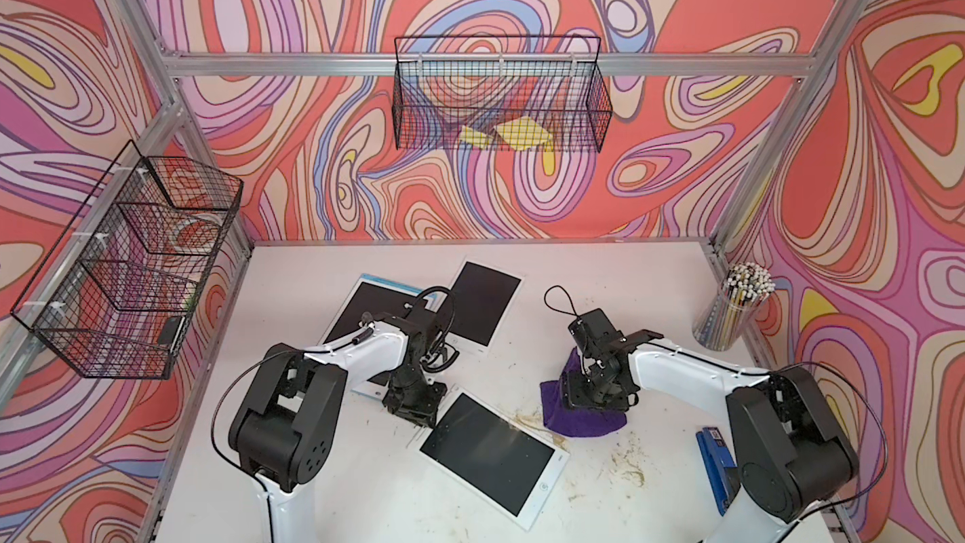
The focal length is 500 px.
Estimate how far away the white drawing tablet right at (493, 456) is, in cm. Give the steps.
True size ≈ 15.4 cm
Edges: (468, 491), (518, 420)
Size in the image = √((518 − 468)² + (491 − 420)²) = 87 px
Distance from the camera = focal length × true size / size in the image = 500 × 15.4 / 87 = 88.5 cm
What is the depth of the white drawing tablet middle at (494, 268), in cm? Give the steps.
True size ≈ 14.5 cm
Edges: (465, 258), (523, 277)
Size in the image = √((523 − 465)² + (277 − 258)²) = 61 px
Distance from the camera = focal length × true size / size in the image = 500 × 14.5 / 61 = 118.9 cm
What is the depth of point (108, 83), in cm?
79.8
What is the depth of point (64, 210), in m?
0.697
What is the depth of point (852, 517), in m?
0.864
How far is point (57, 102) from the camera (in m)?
0.688
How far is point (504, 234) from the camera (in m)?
1.257
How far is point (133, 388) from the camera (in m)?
0.858
